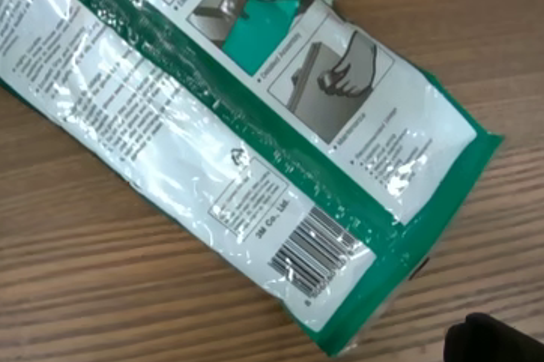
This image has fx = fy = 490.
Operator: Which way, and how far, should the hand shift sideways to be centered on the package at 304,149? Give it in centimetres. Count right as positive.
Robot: 3.6
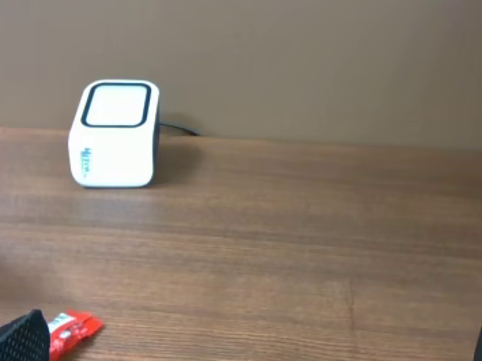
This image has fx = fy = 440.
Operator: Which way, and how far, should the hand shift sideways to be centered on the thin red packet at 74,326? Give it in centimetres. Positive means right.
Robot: -13.2
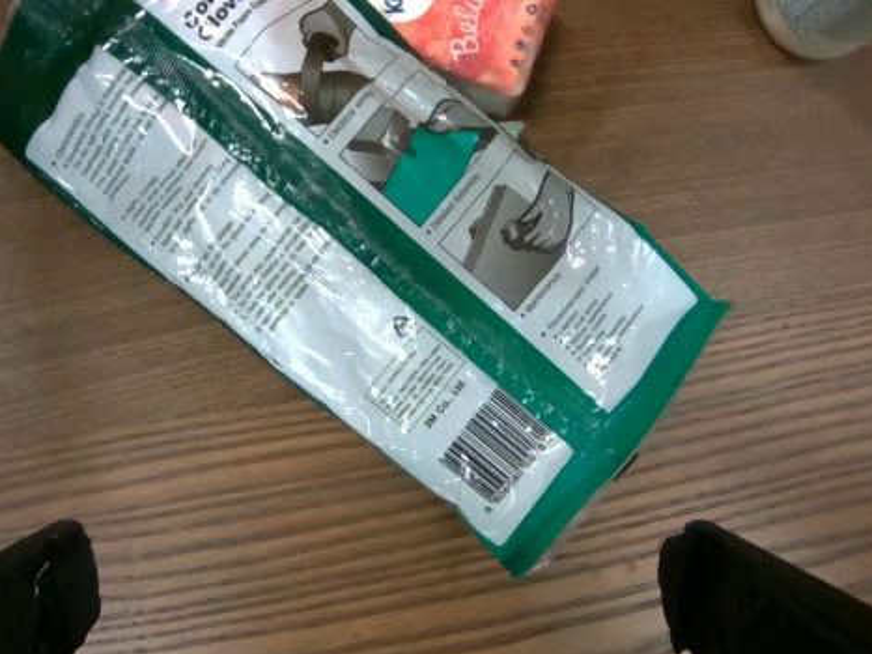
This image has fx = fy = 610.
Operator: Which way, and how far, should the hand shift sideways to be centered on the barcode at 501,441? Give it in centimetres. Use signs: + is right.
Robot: 4.4
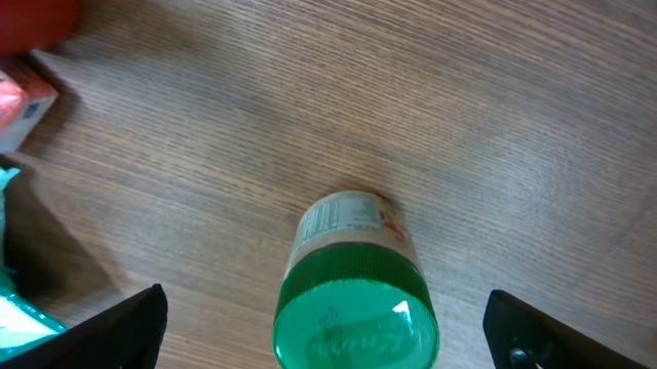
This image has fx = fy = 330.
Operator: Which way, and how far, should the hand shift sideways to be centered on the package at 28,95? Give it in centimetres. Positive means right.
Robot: -14.9
